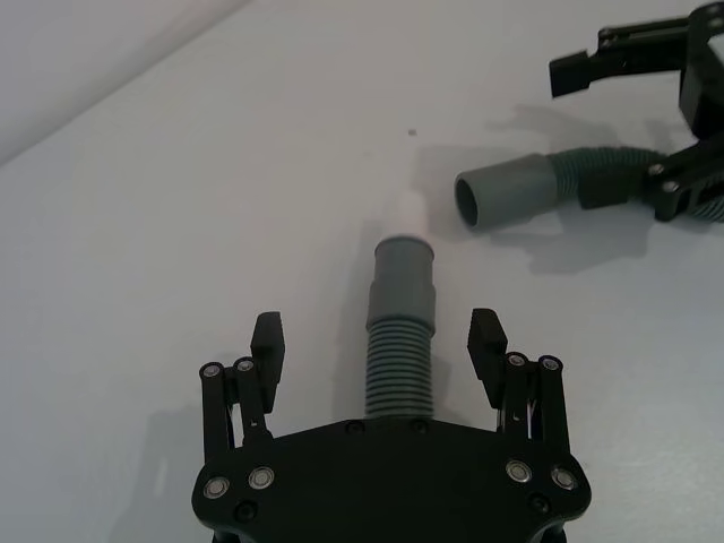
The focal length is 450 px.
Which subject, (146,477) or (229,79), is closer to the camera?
(146,477)

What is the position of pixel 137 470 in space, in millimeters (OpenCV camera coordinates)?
(-77, 68, 153)

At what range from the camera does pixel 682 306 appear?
0.645ft

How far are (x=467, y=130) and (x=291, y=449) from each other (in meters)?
0.201

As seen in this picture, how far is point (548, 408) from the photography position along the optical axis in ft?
0.390

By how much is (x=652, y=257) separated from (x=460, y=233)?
93mm

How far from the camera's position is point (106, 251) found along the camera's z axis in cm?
19.4

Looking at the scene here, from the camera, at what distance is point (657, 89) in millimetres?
298

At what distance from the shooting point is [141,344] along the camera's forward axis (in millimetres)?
175

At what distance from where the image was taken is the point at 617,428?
0.536 feet

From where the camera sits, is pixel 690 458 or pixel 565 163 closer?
pixel 690 458

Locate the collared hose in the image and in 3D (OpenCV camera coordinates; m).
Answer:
(532, 184), at (0.075, -0.039, 0.194)

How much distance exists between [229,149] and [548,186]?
0.154 meters

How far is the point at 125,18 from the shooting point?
0.834ft

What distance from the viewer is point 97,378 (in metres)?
0.167

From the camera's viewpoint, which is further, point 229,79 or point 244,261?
point 229,79

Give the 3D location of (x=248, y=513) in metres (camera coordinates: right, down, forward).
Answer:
(-0.023, 0.050, 0.092)

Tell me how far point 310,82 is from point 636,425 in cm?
23.3
